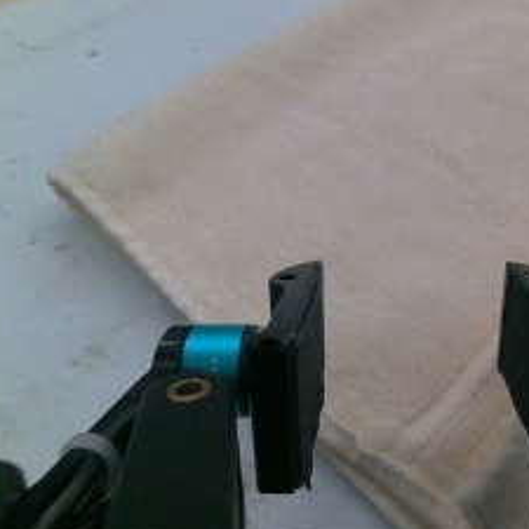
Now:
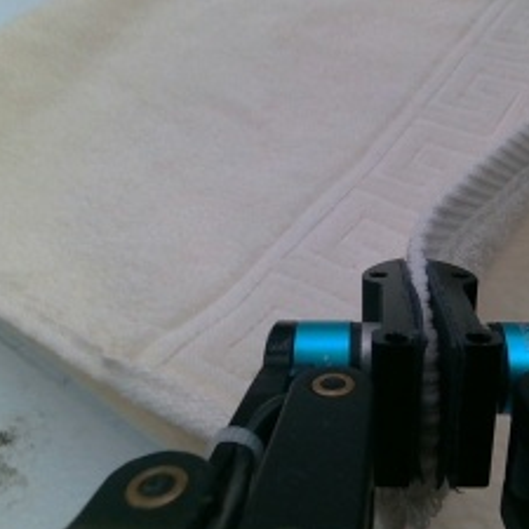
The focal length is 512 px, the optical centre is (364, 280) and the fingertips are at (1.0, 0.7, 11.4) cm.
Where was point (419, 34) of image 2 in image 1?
out of view
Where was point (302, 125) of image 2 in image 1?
[515, 188]
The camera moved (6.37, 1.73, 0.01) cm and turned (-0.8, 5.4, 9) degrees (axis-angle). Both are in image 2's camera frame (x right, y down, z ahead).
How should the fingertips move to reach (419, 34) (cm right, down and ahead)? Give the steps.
In image 1: out of view, so can't triangulate
Estimated depth ≈ 25.5 cm
Right of the camera = (x - centre x) · depth / focal length = (419 - 364) · 25.5 / 512 = 2.7 cm
Down from the camera = (y - centre y) · depth / focal length = (34 - 280) · 25.5 / 512 = -12.3 cm
Offset = (right, down, depth) - fingertips = (2.7, -12.3, 25.5) - (1.0, 0.7, 11.4) = (1.7, -13.0, 14.1) cm
Is that point where the fingertips would close? no
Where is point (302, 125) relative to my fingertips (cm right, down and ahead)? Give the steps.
In image 1: (515, 188)
Lens distortion: small
Corrected for the turn = (515, 188) rotated by (0.8, -5.4, -9) degrees = (448, 164)
Disparity in x = 448 - 302 = 146 px
Pixels from centre = 448 - 364 = 84 px
Depth = (focal length · move right - pixels from centre · move ahead) / disparity = (512 · 6.37 - 84 · 0.01) / 146 = (3261.44 - 0.84) / 146 = 3260.6 / 146 = 22.3 cm
Right of the camera = (x - centre x) · depth / focal length = (302 - 364) · 22.3 / 512 = -2.7 cm
Down from the camera = (y - centre y) · depth / focal length = (125 - 280) · 22.3 / 512 = -6.8 cm
Offset = (right, down, depth) - fingertips = (-2.7, -6.8, 22.3) - (1.0, 0.7, 11.4) = (-3.7, -7.5, 10.9) cm
Is that point where the fingertips would close? no
